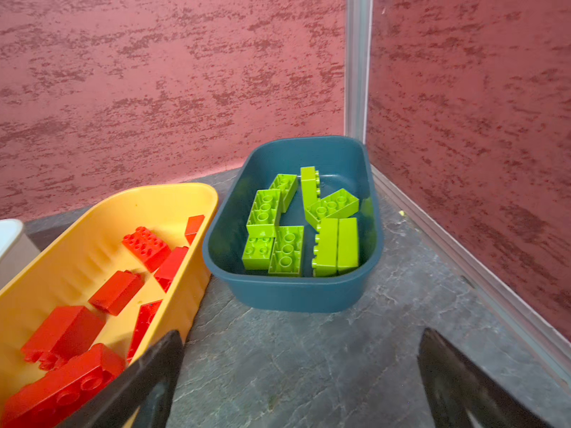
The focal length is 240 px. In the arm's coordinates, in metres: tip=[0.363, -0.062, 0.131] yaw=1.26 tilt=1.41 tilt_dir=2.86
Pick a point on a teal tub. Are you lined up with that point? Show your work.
Teal tub: at (291, 296)
Where the gripper would land if it went straight down: below the image
Offset right in the image ≈ -0.012 m
Offset up in the image ≈ 0.072 m
Image right, in the arm's axes = (cos(yaw), sin(yaw)) = (cos(1.26), sin(1.26)) = (0.306, 0.952)
Image up, in the arm's axes = (-sin(yaw), cos(yaw)) = (-0.952, 0.306)
Move = offset right · image right + offset up · image up = -0.012 · (0.306, 0.952) + 0.072 · (-0.952, 0.306) = (-0.072, 0.011) m
New position = tip + move = (0.363, -0.062) + (-0.072, 0.011) = (0.291, -0.051) m
Distance to move = √((-0.072)² + 0.011²) = 0.073 m
Lined up (within 0.02 m)? 0.073 ≥ 0.02, so no
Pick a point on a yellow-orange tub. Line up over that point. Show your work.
Yellow-orange tub: at (166, 192)
Where the gripper would land if it went straight down: below the image
Offset right in the image ≈ -0.175 m
Offset up in the image ≈ 0.221 m
Image right, in the arm's axes = (cos(yaw), sin(yaw)) = (cos(1.26), sin(1.26)) = (0.306, 0.952)
Image up, in the arm's axes = (-sin(yaw), cos(yaw)) = (-0.952, 0.306)
Move = offset right · image right + offset up · image up = -0.175 · (0.306, 0.952) + 0.221 · (-0.952, 0.306) = (-0.264, -0.099) m
New position = tip + move = (0.363, -0.062) + (-0.264, -0.099) = (0.099, -0.161) m
Distance to move = √((-0.264)² + (-0.099)²) = 0.282 m
Lined up already (within 0.02 m)? 0.282 ≥ 0.02, so no
